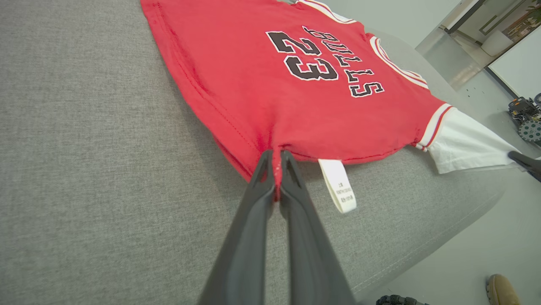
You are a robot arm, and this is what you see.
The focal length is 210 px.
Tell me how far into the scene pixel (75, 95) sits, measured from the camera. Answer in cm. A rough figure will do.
It's 15 centimetres away.

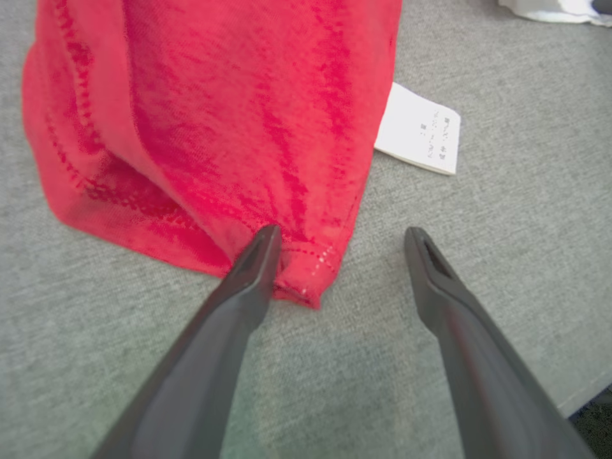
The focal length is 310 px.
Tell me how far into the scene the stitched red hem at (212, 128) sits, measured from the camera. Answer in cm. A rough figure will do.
It's 10 centimetres away.

